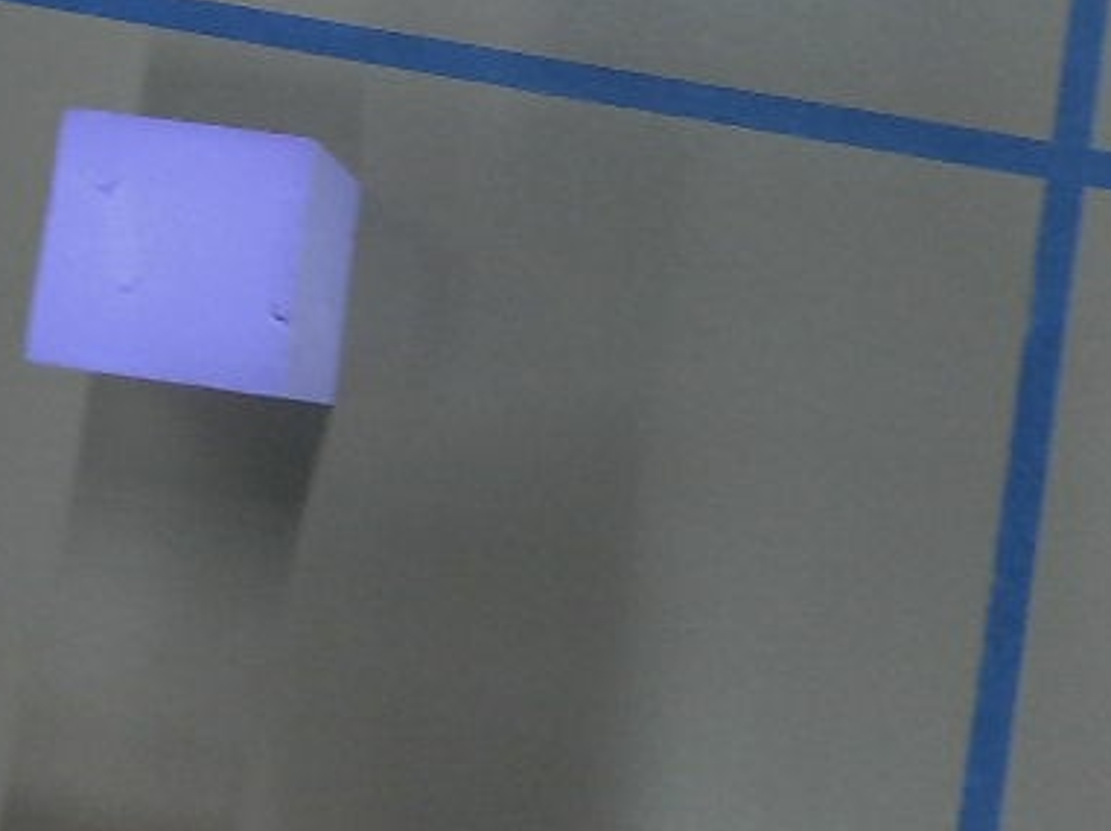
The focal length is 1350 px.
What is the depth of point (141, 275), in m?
0.31
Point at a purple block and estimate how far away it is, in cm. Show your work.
Position in the image: (199, 237)
Edges: (178, 380), (214, 126)
Size in pixels = √((214 − 178)² + (380 − 126)²) = 257 px
Physical size ≈ 5.9 cm
Distance from the camera = focal length × physical size / size in pixels = 1350 × 5.9 / 257 = 31.0 cm
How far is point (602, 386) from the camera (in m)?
0.36
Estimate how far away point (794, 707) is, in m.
0.34
